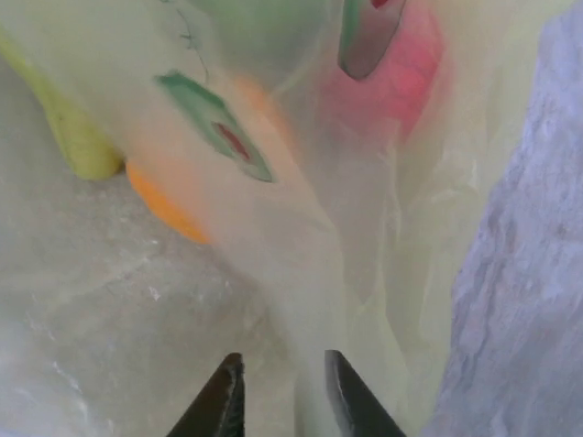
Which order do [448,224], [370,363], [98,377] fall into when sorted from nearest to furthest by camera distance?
[98,377] → [370,363] → [448,224]

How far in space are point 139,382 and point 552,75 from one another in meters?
0.28

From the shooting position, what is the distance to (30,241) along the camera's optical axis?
184mm

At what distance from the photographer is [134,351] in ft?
0.61

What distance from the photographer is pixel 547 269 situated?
23.8cm

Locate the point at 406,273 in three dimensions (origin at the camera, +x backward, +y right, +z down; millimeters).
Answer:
(-217, 57, 28)

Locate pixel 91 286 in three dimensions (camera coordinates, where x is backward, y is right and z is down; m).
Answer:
(-0.187, -0.088, 0.030)

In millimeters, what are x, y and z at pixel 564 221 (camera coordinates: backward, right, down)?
(-246, 154, 2)

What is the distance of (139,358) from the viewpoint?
0.19 meters

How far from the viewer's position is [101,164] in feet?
0.60

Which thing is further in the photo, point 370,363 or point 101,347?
point 370,363

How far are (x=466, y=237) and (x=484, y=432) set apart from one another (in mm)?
97

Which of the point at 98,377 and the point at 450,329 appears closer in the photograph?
the point at 98,377

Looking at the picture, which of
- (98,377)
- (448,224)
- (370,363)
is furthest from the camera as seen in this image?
(448,224)

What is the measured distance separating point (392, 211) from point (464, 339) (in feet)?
0.24

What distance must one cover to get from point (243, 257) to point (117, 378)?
0.249 ft

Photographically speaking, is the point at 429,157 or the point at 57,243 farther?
the point at 429,157

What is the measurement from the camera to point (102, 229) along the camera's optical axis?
0.19 metres

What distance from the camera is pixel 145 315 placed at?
0.19 m

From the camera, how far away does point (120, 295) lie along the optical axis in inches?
7.42

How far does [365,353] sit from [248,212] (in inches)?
3.44

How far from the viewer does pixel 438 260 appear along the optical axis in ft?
0.73

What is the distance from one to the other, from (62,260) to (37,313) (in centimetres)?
2.4
